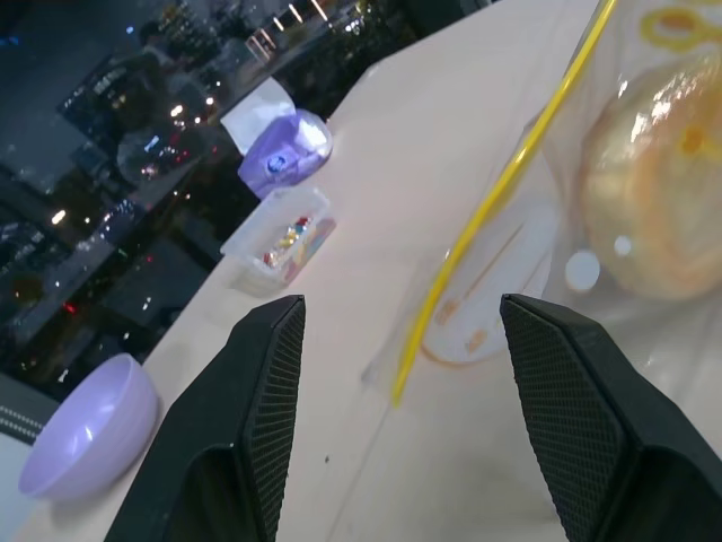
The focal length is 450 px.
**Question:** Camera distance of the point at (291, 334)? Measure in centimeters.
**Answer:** It's 8.5 centimeters away.

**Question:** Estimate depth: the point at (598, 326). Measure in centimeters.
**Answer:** The camera is 7.7 centimeters from the point at (598, 326).

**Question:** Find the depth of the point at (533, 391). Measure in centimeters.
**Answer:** Roughly 8.7 centimeters.

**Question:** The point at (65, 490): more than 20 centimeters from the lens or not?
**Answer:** Yes.

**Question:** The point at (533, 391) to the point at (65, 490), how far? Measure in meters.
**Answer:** That's roughly 0.398 meters.

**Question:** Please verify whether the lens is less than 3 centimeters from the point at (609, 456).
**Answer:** No.

